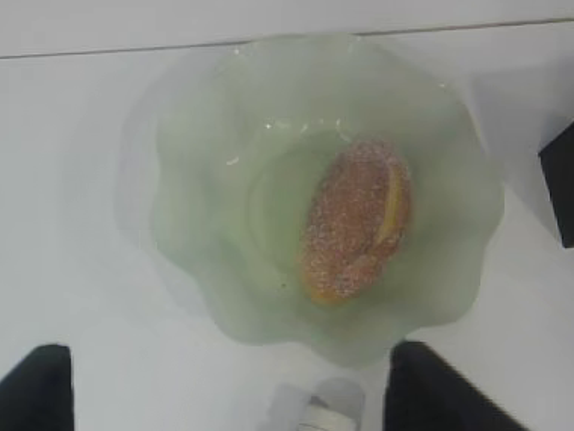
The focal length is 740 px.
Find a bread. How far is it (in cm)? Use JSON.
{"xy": [357, 221], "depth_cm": 44.7}
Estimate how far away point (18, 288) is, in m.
0.494
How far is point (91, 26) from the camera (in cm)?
55.8
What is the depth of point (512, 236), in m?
0.513
